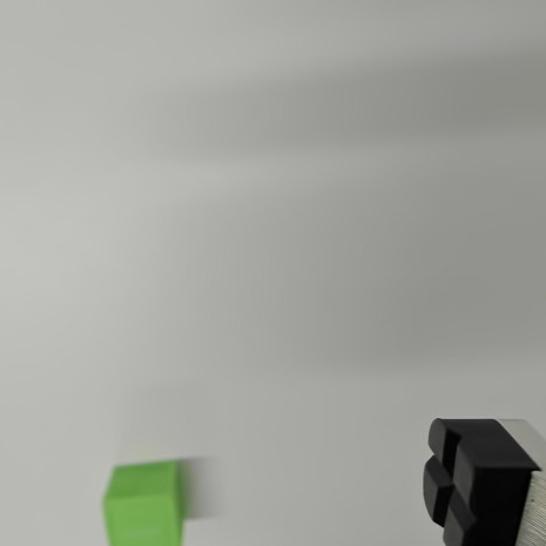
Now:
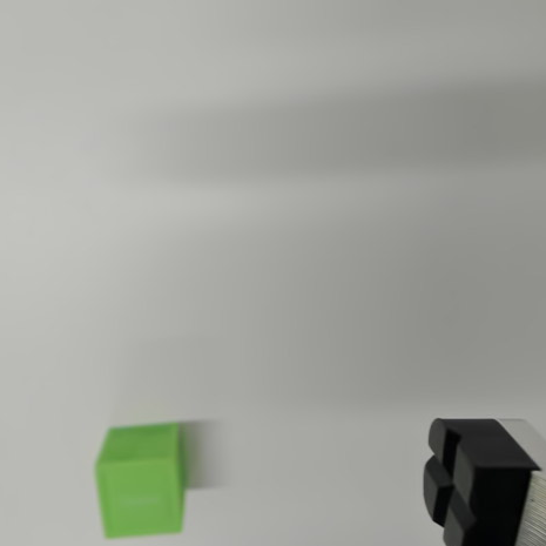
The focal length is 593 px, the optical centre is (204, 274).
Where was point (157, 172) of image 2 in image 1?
[151, 240]
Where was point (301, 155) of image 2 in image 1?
[276, 223]
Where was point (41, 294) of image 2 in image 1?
[51, 349]
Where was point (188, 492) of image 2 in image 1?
[186, 523]
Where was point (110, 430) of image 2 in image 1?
[115, 468]
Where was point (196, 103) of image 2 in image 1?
[183, 181]
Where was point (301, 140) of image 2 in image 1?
[275, 210]
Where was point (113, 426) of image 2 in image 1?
[117, 464]
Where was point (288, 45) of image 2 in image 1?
[261, 130]
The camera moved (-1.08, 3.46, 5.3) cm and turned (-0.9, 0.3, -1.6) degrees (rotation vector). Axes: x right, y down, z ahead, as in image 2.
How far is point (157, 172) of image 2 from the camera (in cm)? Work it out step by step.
Match in image 1: (151, 240)
Lens distortion: small
With the camera's turn undone = (151, 240) rotated by (0.9, -0.3, 1.6) degrees = (149, 229)
Parallax in y = 229 - 172 = 57 px
Pixels from centre = 229 - 274 = -45 px
Depth = (focal length × move down - pixels from centre × move ahead) / parallax = (593 × 3.46 - (-45) × 5.3) / 57 = (2051.78 - (-238.5)) / 57 = 2290.28 / 57 = 40.2 cm
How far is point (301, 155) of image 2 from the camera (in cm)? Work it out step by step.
Match in image 1: (276, 223)
Lens distortion: small
With the camera's turn undone = (276, 223) rotated by (0.9, -0.3, 1.6) degrees = (274, 216)
Parallax in y = 216 - 155 = 61 px
Pixels from centre = 216 - 274 = -58 px
Depth = (focal length × move down - pixels from centre × move ahead) / parallax = (593 × 3.46 - (-58) × 5.3) / 61 = (2051.78 - (-307.4)) / 61 = 2359.18 / 61 = 38.7 cm
